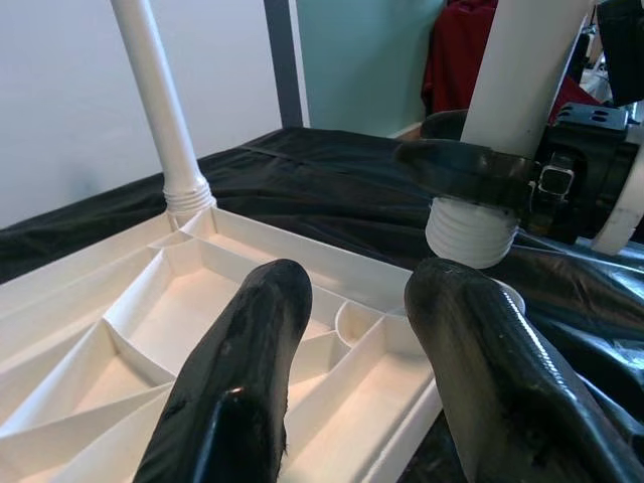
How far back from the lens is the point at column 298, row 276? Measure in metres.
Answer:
That's 0.096 metres.
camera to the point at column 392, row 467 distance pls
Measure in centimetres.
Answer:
Approximately 21.5 centimetres.
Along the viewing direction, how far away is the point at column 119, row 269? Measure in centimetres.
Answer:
Its depth is about 37.9 centimetres.
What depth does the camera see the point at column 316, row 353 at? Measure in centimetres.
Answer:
Around 28.2 centimetres.
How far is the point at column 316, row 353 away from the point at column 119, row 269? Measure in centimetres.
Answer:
The distance is about 21.6 centimetres.
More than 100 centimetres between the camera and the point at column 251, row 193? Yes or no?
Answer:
No
